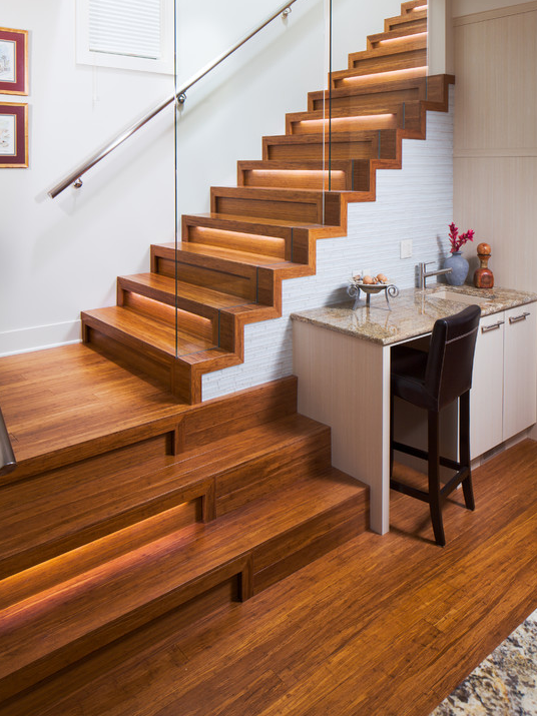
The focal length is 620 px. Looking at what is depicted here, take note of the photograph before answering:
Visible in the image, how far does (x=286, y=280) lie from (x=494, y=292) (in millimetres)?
1306

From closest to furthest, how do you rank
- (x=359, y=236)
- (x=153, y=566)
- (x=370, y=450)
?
1. (x=153, y=566)
2. (x=370, y=450)
3. (x=359, y=236)

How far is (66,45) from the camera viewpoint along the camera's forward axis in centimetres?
346

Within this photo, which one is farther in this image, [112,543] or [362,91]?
[362,91]

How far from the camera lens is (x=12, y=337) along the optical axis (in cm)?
357

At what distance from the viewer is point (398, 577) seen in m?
2.49

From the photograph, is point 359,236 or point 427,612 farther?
point 359,236

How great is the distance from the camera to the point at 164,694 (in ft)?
6.37

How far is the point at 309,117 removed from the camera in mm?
3873

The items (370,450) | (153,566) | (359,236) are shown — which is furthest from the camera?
(359,236)

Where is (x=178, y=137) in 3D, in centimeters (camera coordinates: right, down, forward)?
(-39, -97, 273)

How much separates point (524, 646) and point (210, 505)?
1817mm

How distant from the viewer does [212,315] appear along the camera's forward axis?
9.63 feet

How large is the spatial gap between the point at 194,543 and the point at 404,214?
218 centimetres

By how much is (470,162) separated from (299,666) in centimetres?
294

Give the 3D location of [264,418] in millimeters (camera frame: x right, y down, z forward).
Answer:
(-17, 290, 3008)

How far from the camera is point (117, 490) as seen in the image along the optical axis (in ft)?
7.90

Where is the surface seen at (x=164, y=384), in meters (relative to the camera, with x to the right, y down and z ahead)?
(-0.50, 0.13, 3.03)

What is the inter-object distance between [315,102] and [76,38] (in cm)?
139

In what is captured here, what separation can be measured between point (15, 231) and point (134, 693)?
252 cm

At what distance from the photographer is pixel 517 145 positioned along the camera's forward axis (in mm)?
3448

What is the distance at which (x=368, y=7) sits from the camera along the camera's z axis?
11.8 feet

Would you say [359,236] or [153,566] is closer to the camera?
[153,566]
